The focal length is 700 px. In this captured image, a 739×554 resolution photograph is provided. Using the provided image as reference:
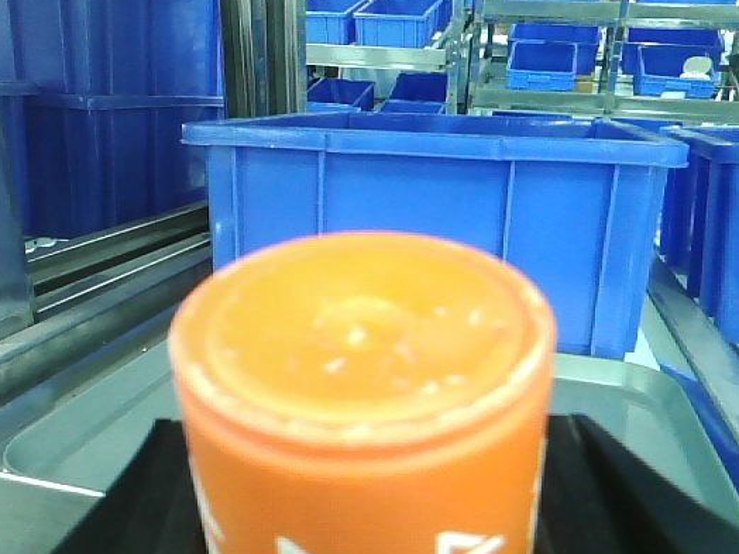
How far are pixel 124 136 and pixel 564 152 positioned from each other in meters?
0.60

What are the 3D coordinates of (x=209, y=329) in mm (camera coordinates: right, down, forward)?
(-19, 6, 84)

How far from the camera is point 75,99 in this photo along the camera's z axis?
31.12 inches

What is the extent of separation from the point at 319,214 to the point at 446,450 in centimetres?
45.9

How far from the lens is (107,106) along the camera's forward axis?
0.83 m

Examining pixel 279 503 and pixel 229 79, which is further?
pixel 229 79

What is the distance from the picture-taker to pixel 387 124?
2.927ft

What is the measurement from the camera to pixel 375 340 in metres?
0.08

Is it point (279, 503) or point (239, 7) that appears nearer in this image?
point (279, 503)

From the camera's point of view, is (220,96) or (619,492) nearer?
(619,492)

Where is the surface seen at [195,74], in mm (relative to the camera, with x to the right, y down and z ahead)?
(-250, -293, 1002)

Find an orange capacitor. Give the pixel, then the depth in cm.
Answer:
(363,382), 7.5 cm

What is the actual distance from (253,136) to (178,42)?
20.72 inches

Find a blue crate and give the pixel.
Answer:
(432, 227)

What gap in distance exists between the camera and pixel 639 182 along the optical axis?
18.33 inches

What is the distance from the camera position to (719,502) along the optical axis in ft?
1.16

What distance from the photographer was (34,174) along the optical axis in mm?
834

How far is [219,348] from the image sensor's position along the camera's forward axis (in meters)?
0.08

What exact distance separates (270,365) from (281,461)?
0.01m
